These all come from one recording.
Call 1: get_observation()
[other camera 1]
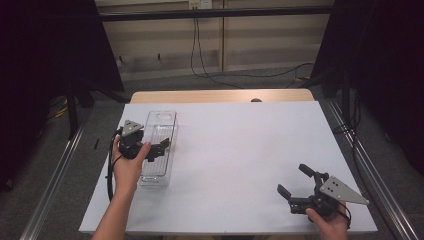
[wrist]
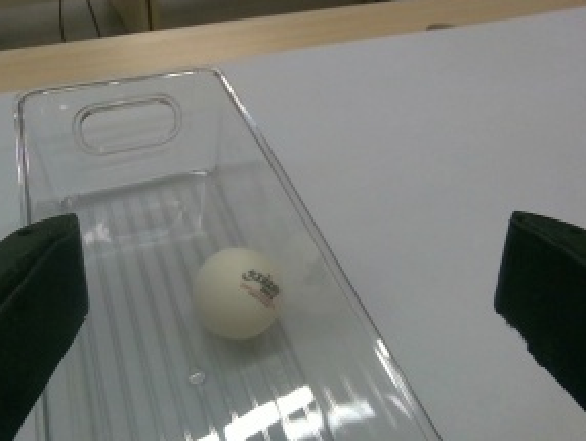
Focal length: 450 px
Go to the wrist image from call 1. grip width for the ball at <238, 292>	3.7 centimeters.
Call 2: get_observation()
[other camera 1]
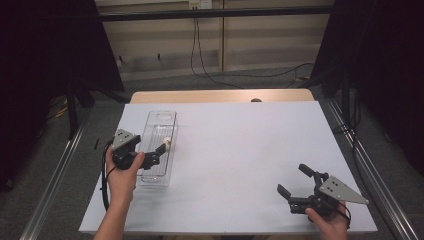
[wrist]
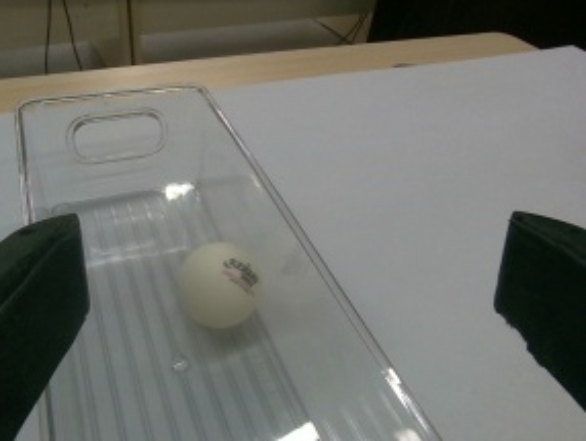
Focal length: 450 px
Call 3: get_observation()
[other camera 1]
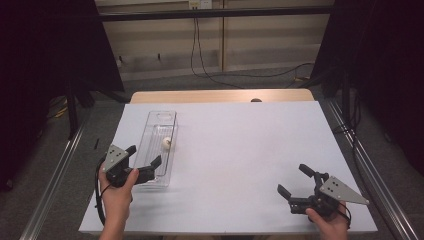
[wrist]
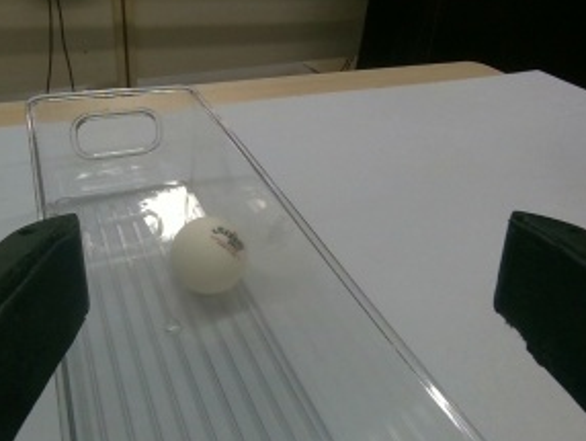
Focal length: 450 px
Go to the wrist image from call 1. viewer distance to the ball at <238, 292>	18.4 centimeters.
